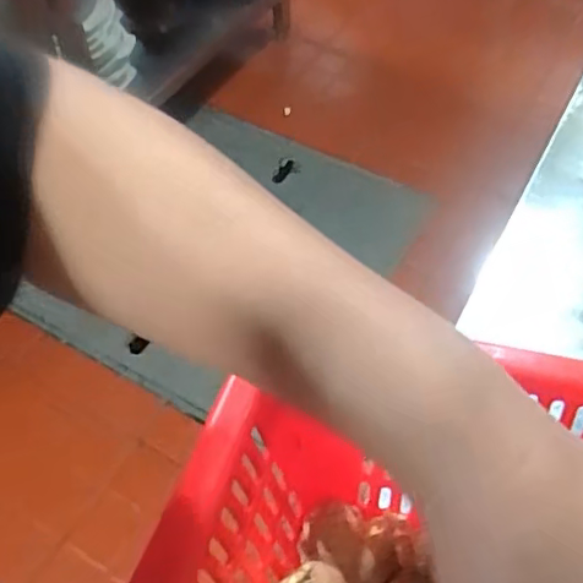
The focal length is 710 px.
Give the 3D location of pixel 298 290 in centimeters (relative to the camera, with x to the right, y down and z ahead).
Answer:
(0.2, -0.1, 19.7)

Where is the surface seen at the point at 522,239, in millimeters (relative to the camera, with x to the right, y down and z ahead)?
(179, -41, 537)

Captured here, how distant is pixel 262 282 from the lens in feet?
0.656

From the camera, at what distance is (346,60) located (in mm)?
2062

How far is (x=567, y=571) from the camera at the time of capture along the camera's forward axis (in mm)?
170

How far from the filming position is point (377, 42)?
6.737 ft

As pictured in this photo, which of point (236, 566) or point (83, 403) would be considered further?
point (83, 403)

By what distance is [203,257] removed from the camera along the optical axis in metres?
0.207

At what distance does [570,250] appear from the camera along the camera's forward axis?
0.523m

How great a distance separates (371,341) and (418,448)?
0.099ft

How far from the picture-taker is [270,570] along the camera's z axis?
0.340 metres

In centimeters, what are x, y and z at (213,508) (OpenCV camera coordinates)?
(-2.9, 8.3, 29.1)

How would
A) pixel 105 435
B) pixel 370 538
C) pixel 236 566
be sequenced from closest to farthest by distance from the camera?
pixel 236 566 → pixel 370 538 → pixel 105 435

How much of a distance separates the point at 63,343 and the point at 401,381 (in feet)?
4.444

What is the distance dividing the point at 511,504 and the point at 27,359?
4.618 ft

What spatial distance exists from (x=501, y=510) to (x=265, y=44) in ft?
6.893

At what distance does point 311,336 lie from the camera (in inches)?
7.75

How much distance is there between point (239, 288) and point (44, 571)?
1223 millimetres

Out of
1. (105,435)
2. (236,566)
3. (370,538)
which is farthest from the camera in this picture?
(105,435)

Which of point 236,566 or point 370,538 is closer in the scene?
point 236,566

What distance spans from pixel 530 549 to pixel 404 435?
0.129 ft

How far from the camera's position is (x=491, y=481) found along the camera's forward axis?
0.177 meters
